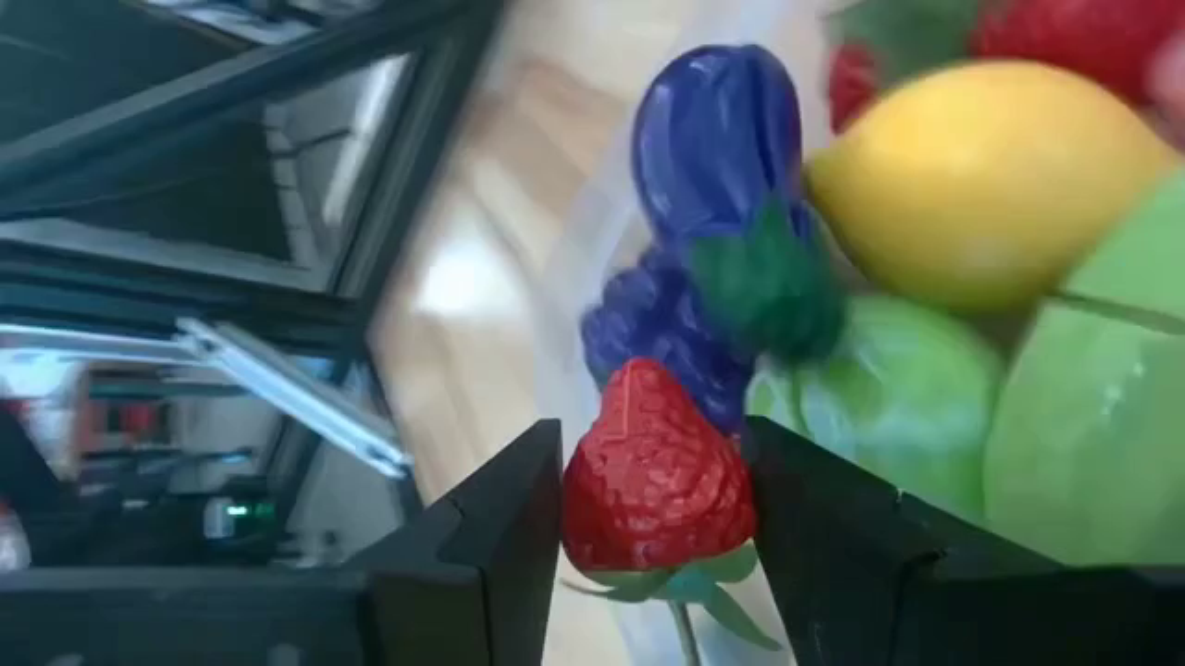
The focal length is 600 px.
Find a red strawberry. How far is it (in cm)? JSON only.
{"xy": [660, 511], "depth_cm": 9.1}
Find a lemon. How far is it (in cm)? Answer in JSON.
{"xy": [972, 185], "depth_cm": 9.7}
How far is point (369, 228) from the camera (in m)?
0.386
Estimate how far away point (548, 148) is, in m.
0.271
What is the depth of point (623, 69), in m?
0.238
